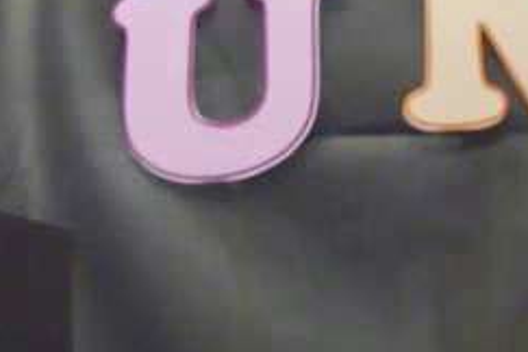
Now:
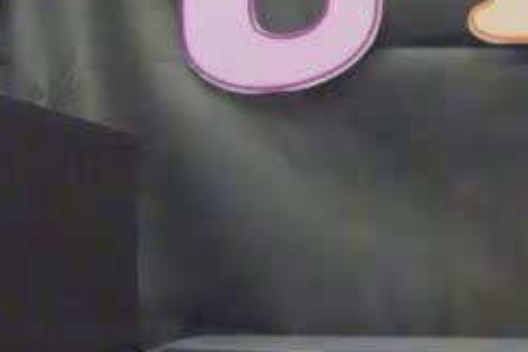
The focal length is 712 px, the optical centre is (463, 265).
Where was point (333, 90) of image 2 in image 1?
[271, 179]
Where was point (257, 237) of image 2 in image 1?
[198, 325]
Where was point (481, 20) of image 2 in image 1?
[416, 108]
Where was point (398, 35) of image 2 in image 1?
[335, 124]
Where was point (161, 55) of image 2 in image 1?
[104, 142]
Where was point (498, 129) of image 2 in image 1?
[435, 215]
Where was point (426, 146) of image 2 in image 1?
[364, 233]
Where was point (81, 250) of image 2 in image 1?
[14, 342]
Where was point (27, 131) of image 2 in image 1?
out of view
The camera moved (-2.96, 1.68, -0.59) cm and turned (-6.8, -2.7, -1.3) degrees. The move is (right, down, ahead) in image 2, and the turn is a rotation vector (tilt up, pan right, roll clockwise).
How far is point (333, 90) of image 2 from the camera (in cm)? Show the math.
Match in image 1: (271, 179)
Lens distortion: too large to triangulate
Depth ≈ 77.5 cm
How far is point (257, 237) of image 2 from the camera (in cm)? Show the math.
Match in image 1: (198, 325)
Lens distortion: too large to triangulate
Depth ≈ 79.9 cm
